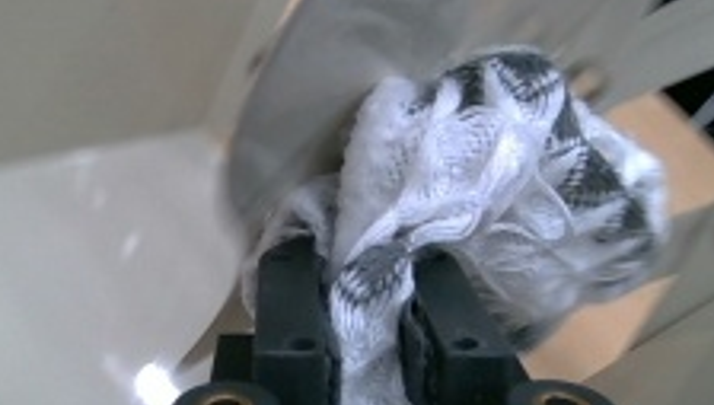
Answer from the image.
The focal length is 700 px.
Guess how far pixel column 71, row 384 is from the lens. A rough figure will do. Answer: 6 in.
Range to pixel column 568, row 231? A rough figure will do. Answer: 4 in.
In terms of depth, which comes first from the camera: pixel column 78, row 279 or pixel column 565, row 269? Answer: Pixel column 565, row 269.
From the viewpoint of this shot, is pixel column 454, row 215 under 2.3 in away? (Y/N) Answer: N.
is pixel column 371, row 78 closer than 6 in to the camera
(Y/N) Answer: Y.
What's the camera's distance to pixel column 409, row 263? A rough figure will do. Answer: 4 in.
